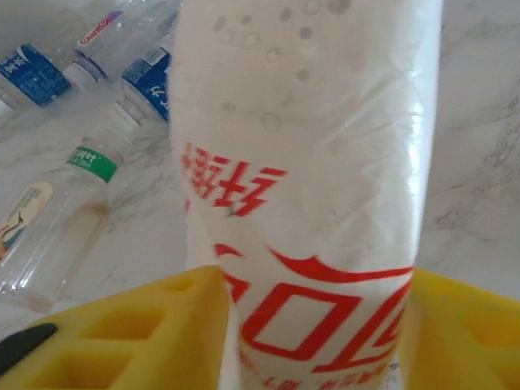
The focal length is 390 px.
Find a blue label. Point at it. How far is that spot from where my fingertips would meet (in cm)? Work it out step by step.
Where the fingertips would meet: at (310, 287), depth: about 9.5 cm
Blue label: at (29, 71), depth: about 44.9 cm
Ahead = object depth - fingertip depth = 44.9 - 9.5 = 35.4 cm
Right of the fingertips: about -32.2 cm
Down from the fingertips: about -13.8 cm
Distance = sqrt(ahead^2 + right^2 + down^2) = sqrt(35.4^2 + (-32.2)^2 + (-13.8)^2) = 49.8 cm
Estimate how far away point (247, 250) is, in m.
0.08
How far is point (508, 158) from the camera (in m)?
0.29
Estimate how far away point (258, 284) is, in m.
0.08
